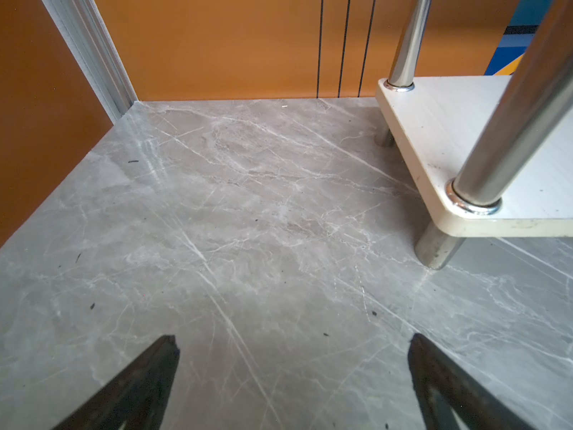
Between the spot at pixel column 301, row 306 and the spot at pixel column 283, row 238, the lens is nearest to the spot at pixel column 301, row 306.
Between the spot at pixel column 380, row 378 and the spot at pixel column 212, row 257, the lens is nearest to the spot at pixel column 380, row 378.
Between the spot at pixel column 48, row 108 and the spot at pixel column 88, row 380, the lens is nearest to the spot at pixel column 88, row 380.
